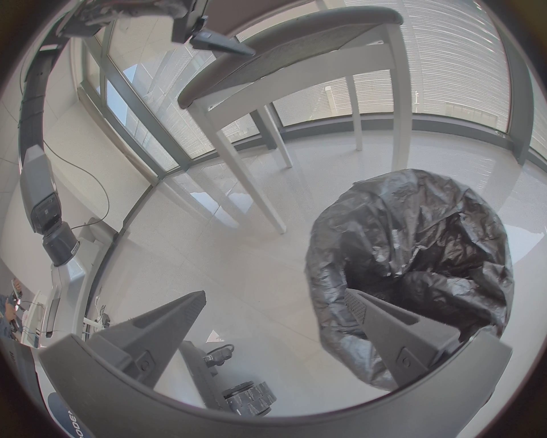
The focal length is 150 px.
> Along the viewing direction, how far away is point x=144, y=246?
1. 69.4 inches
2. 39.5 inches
2
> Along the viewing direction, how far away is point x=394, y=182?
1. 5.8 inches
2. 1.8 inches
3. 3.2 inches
1
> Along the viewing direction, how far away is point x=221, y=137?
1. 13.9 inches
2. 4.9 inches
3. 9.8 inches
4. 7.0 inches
3
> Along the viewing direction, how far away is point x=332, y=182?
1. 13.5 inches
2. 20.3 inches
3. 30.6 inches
2
